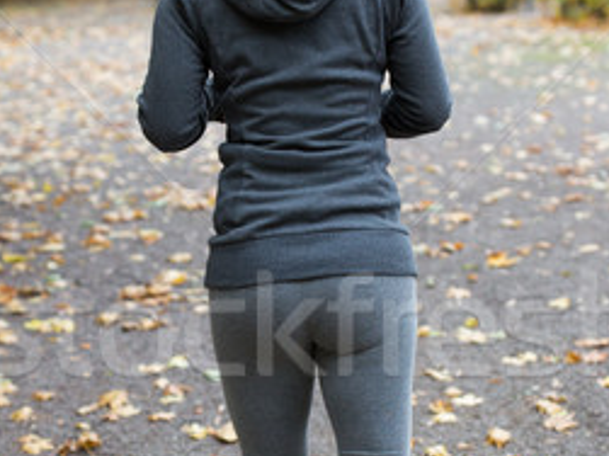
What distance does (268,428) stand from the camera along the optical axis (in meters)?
2.45

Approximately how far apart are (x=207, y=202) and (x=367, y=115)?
6304 mm

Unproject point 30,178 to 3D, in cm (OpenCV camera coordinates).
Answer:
(-211, -38, 942)

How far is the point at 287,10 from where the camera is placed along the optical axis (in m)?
2.26

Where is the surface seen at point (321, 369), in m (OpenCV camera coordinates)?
(0.03, 0.28, 2.39)

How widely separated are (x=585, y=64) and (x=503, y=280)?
790 cm

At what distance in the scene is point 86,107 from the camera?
1268cm

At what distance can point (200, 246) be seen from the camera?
7548 mm

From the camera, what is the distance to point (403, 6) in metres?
2.32

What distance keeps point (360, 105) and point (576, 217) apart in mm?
5563

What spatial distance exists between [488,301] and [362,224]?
396 centimetres

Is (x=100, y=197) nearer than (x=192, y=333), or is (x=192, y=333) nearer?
(x=192, y=333)

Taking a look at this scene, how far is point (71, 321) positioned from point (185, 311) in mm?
585

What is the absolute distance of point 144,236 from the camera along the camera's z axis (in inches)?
303

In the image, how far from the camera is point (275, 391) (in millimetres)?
2404

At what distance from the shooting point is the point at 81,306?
642cm

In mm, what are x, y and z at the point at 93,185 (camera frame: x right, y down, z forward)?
(-1582, -314, 9162)

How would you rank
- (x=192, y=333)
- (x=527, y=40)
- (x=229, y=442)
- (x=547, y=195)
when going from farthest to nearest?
1. (x=527, y=40)
2. (x=547, y=195)
3. (x=192, y=333)
4. (x=229, y=442)

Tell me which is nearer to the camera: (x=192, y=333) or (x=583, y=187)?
(x=192, y=333)

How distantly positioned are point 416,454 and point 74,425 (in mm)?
1431

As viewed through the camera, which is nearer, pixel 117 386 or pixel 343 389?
pixel 343 389

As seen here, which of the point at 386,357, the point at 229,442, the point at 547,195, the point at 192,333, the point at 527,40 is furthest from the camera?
the point at 527,40

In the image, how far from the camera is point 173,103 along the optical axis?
2.34m
